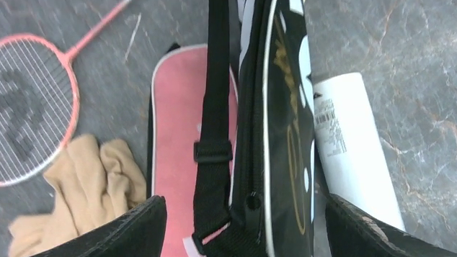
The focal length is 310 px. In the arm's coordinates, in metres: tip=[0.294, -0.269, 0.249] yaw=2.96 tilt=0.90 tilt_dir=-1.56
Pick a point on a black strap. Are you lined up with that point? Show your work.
Black strap: at (228, 245)
Spot straight below the gripper: (245, 202)
Offset right in the picture ≈ -0.006 m
Offset up in the picture ≈ -0.019 m
Picture right, in the arm's axes = (cos(yaw), sin(yaw)) = (cos(2.96), sin(2.96)) = (-0.984, 0.181)
Picture up, in the arm's axes = (-sin(yaw), cos(yaw)) = (-0.181, -0.984)
Move = offset right · picture right + offset up · picture up = -0.006 · (-0.984, 0.181) + (-0.019) · (-0.181, -0.984) = (0.009, 0.018) m
Goal = tip + move = (0.294, -0.269) + (0.009, 0.018) = (0.303, -0.251) m
Distance to move = √(0.009² + 0.018²) = 0.02012 m
Lined up (within 0.02 m)? 0.02012 ≥ 0.02, so no
